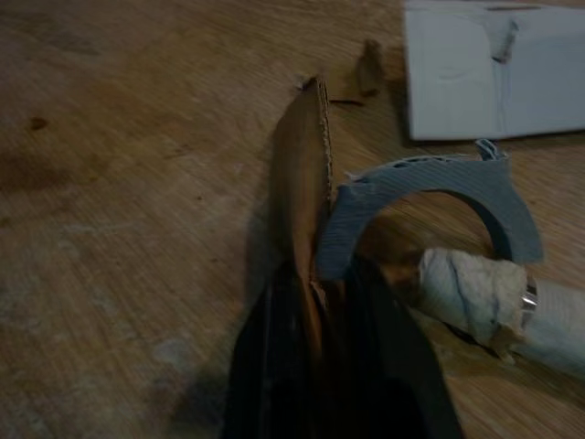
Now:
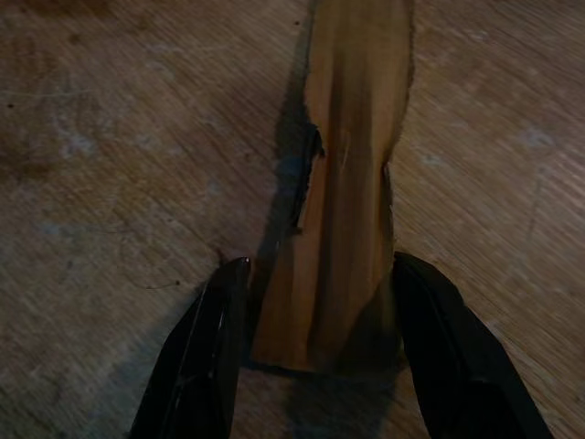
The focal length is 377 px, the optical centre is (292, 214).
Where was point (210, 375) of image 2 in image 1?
on the gripper
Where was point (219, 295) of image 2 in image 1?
on the gripper
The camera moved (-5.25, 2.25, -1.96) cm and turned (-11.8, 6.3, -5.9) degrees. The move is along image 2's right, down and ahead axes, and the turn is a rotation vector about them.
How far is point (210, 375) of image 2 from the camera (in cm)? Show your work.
Match in image 1: it moves with the camera, so can't triangulate
Estimated depth ≈ 6.8 cm
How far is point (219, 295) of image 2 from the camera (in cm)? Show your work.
Match in image 1: it moves with the camera, so can't triangulate
Estimated depth ≈ 8.7 cm
